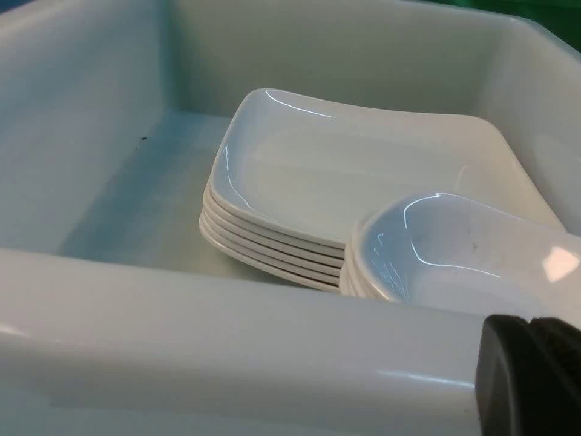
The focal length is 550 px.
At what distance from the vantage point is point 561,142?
1.309 feet

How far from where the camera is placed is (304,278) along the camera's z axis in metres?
0.347

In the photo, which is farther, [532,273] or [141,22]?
[141,22]

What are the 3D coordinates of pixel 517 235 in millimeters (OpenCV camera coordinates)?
(116, 9, 276)

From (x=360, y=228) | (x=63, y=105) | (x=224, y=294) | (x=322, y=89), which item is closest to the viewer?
(x=224, y=294)

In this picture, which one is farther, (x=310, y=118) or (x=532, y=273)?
(x=310, y=118)

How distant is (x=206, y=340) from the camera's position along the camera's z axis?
0.411ft

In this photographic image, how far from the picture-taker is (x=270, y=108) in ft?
1.566

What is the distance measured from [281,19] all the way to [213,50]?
78 mm

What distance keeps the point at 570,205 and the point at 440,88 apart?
0.237 meters

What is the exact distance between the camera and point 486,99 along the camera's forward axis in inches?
21.88

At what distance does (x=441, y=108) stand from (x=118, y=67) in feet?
1.065

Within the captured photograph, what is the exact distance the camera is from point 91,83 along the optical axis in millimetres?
405

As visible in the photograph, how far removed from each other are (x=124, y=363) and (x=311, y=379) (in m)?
0.042

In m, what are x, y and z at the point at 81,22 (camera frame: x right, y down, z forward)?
(-0.141, -0.132, 0.377)

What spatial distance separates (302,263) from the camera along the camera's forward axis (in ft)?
1.110

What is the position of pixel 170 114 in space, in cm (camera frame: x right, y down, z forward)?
(-12.8, -11.1, 59.6)

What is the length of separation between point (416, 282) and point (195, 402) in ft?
0.506

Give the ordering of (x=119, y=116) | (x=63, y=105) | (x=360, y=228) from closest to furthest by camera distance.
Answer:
(x=360, y=228) → (x=63, y=105) → (x=119, y=116)

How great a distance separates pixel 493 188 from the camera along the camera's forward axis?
1.339 ft

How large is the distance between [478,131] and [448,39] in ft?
0.400

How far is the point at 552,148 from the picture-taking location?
1.350 ft
